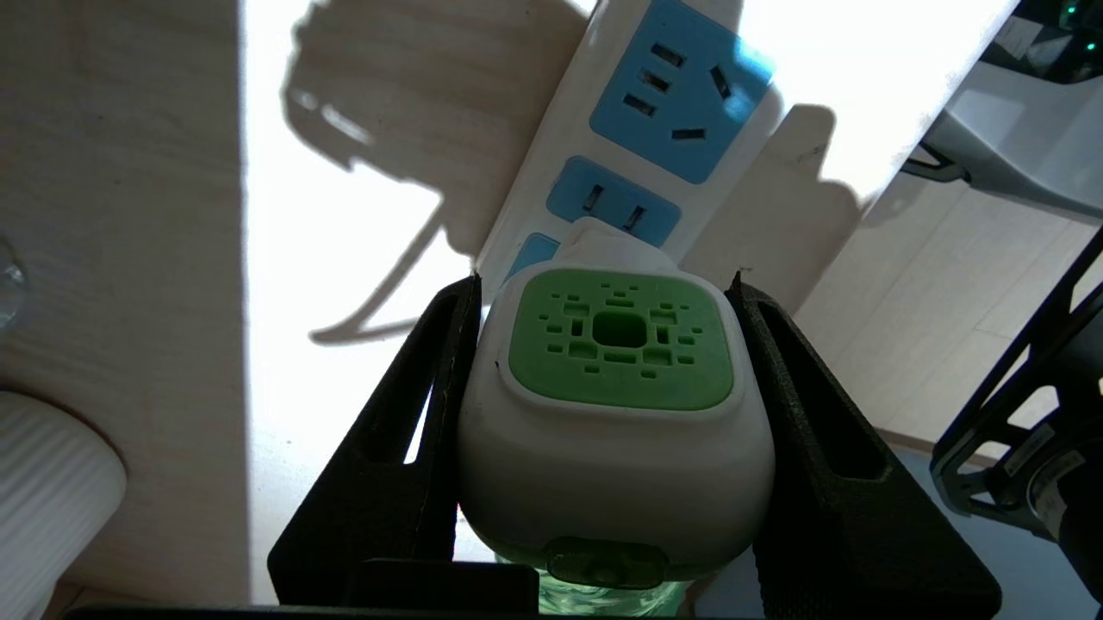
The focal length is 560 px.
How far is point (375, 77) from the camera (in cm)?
16.7
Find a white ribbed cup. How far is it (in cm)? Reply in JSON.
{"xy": [63, 476], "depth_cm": 25.3}
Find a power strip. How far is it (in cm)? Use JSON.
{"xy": [660, 121], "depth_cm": 16.6}
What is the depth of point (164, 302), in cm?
22.5
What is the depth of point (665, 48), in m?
0.155
